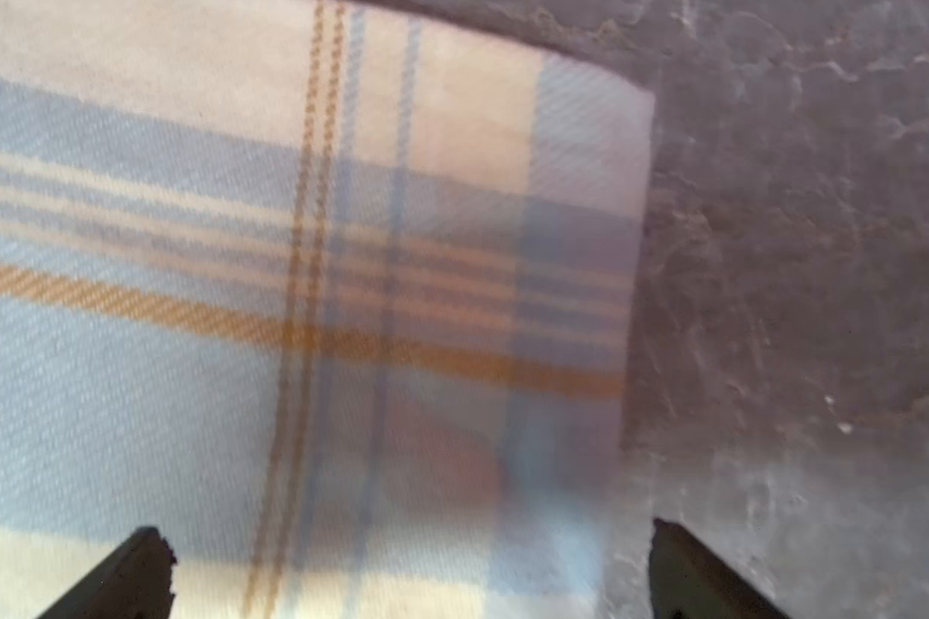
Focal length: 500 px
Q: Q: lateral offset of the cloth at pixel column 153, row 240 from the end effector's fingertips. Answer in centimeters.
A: Left 6.0 cm.
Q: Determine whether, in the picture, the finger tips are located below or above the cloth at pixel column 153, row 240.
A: Below.
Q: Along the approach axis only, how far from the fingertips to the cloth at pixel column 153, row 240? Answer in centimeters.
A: 4.7 cm.
